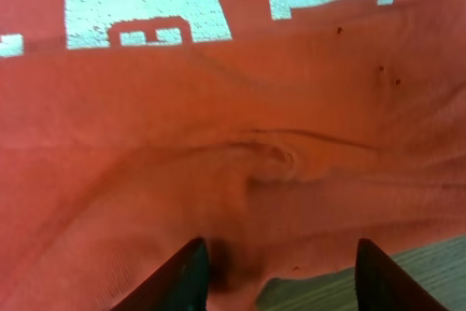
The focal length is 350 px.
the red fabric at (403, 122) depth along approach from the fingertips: 0.061 m
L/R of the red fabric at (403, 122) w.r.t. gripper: right
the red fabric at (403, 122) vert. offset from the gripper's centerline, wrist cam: 0.012 m up
